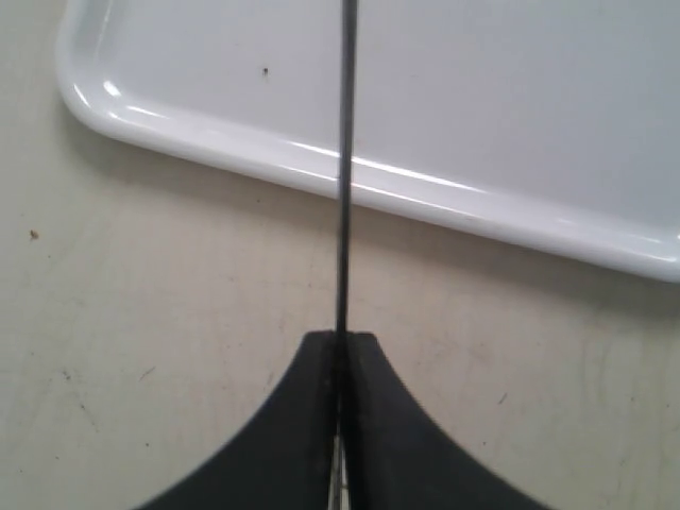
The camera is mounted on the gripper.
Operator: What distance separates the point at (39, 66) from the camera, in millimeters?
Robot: The depth is 203 millimeters.
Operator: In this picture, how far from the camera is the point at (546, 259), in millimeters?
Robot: Around 188 millimeters.
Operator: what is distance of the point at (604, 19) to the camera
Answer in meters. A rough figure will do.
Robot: Approximately 0.19 meters.
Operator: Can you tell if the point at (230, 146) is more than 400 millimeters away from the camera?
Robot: No
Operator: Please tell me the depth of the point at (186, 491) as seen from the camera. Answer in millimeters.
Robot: Close to 61 millimeters.
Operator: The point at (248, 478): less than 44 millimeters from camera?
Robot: No
